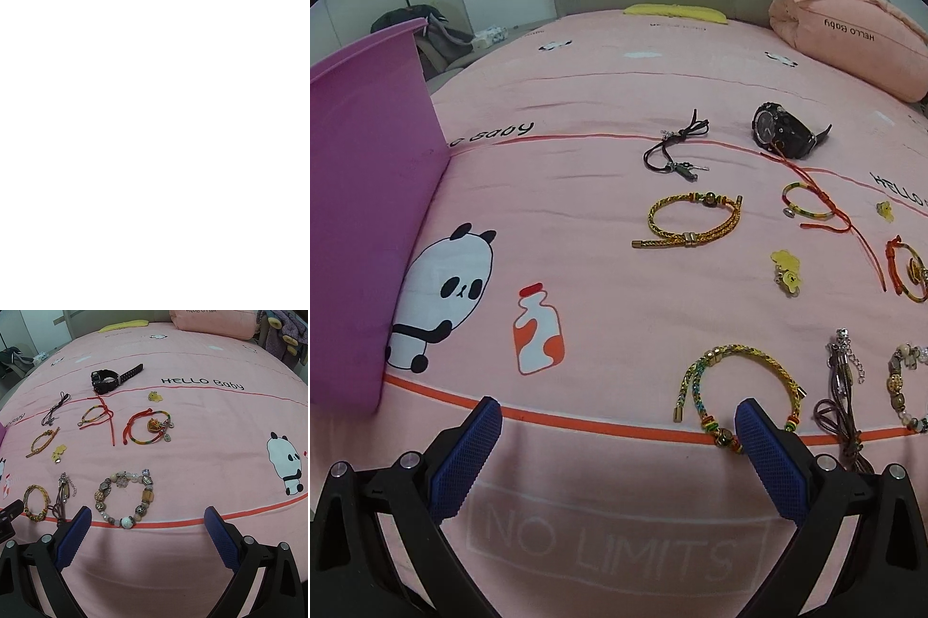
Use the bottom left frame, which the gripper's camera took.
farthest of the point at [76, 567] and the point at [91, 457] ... The point at [91, 457].
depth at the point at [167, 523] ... 0.133 m.
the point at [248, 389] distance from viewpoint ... 0.264 m.
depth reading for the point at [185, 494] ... 0.148 m.
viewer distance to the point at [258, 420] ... 0.210 m.
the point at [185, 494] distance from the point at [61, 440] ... 0.210 m.
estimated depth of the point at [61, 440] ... 0.207 m.
